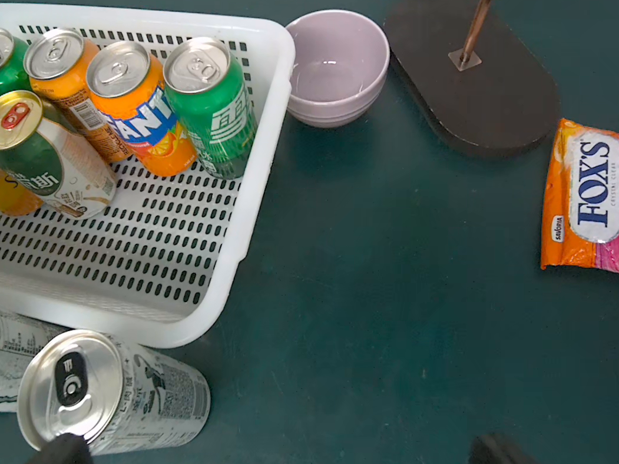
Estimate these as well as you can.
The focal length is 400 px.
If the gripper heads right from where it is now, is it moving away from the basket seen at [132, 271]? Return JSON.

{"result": true}

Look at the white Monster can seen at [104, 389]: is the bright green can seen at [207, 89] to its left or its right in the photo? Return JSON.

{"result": "right"}

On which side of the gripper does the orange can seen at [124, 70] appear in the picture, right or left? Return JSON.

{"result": "left"}

